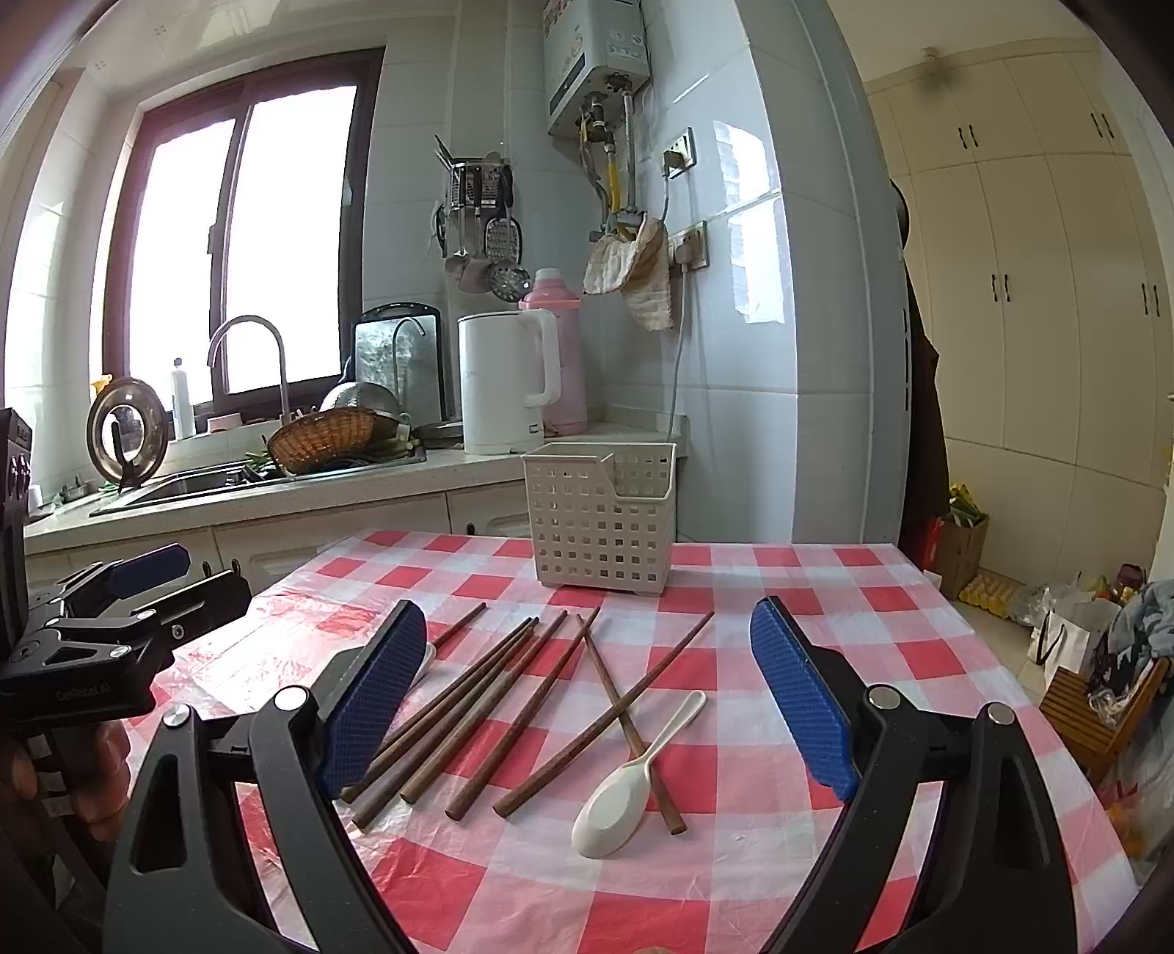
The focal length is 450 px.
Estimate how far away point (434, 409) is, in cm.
114.8
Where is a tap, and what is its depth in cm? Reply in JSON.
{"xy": [213, 346], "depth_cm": 78.5}
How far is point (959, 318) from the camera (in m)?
1.593
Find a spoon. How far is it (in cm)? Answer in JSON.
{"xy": [605, 823], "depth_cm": 18.4}
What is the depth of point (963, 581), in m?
1.518
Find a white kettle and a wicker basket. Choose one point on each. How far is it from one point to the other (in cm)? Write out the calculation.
White kettle: pixel (503, 419), depth ≈ 76.3 cm
Wicker basket: pixel (307, 442), depth ≈ 66.1 cm
Difference in the image plane ≈ 33.3 cm
Depth difference = 76.3 − 66.1 = 10.2 cm
Straight-line distance = √(difference in the image plane² + depth difference²) = √(33.3² + 10.2²) = 34.8 cm
